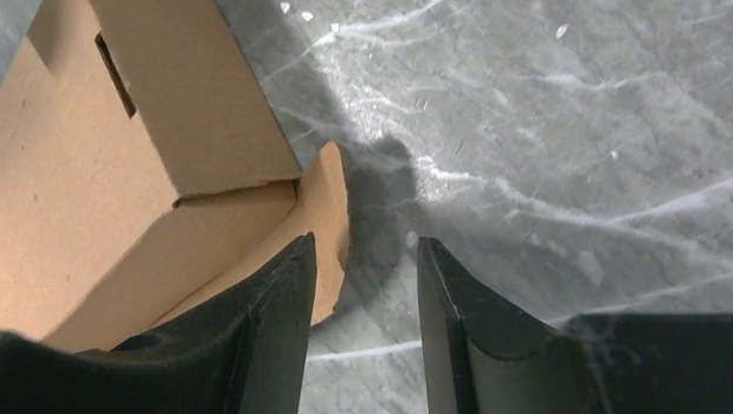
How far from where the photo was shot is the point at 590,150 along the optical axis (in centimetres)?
13.0

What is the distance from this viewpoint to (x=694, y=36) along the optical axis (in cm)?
11.3

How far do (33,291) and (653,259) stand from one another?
0.215 meters

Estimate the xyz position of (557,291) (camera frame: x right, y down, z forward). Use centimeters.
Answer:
(5.3, 2.3, 14.1)

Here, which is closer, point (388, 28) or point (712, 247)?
point (712, 247)

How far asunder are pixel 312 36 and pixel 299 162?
1.76 inches

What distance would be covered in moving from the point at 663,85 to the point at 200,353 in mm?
116

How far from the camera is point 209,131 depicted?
0.540ft

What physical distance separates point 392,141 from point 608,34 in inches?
2.72

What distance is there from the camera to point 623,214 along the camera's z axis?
0.420ft

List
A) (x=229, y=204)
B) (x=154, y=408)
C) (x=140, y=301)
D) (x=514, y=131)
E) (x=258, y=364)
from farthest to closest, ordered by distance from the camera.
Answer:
(x=140, y=301) → (x=229, y=204) → (x=514, y=131) → (x=258, y=364) → (x=154, y=408)

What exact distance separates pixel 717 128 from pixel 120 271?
17.6 centimetres

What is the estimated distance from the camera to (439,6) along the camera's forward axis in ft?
0.484

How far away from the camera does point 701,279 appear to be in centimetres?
12.0

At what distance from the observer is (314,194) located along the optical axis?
176 millimetres

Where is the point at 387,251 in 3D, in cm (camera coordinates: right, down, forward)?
(0.7, 1.5, 17.1)

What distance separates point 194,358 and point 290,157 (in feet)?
0.420

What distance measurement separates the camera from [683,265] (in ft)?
0.400

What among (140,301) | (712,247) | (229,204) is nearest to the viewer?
(712,247)

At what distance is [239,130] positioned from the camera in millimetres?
174

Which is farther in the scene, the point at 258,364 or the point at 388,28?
the point at 388,28

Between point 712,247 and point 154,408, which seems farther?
point 712,247

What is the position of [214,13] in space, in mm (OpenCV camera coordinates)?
(-58, -74, 195)
